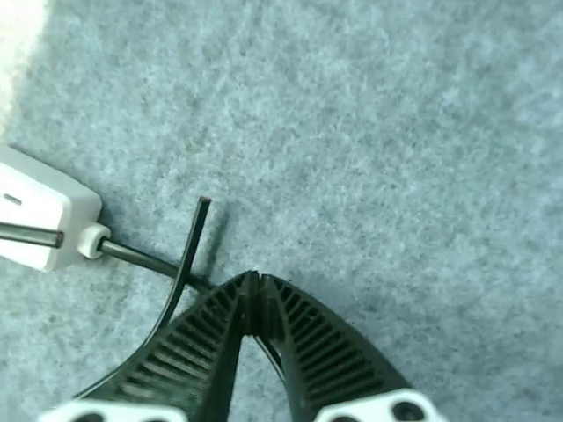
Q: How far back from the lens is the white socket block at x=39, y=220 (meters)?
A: ~0.128 m
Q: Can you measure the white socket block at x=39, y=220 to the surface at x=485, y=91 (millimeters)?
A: ~142 mm
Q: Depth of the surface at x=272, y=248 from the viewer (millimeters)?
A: ~131 mm
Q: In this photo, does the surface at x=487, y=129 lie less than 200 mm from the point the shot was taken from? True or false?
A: true
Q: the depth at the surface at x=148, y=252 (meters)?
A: ~0.141 m
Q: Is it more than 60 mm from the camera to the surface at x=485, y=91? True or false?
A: true
